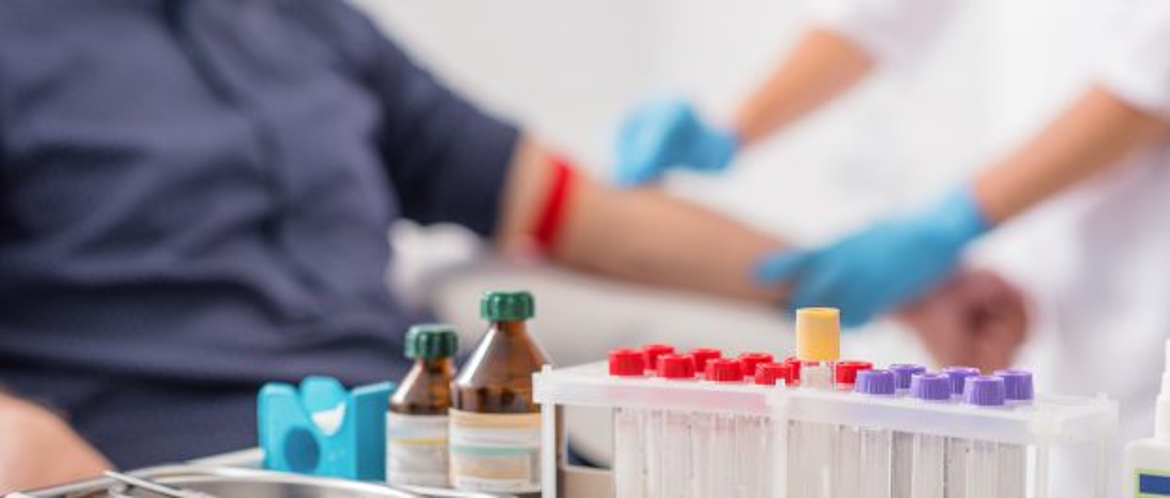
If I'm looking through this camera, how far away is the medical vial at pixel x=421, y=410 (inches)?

47.9 inches

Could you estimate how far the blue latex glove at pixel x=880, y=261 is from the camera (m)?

1.801 metres

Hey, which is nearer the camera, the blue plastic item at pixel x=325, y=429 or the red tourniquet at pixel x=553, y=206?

the blue plastic item

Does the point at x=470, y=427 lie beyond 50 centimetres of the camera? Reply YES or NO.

YES

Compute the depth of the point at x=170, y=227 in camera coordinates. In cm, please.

156.7 centimetres

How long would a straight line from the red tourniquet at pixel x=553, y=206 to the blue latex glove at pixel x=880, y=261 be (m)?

0.278 metres

